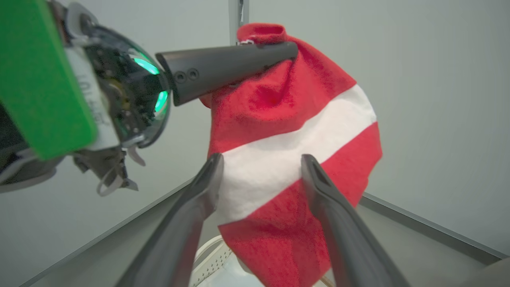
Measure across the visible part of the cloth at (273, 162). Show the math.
True size ≈ 14.0 cm
Edge pixels: (233, 251), (324, 55)
Apparent size = √((324 − 233)² + (251 − 55)²) = 216 px
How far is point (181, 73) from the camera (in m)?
0.088
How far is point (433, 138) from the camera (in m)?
0.478
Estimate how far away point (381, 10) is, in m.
0.439
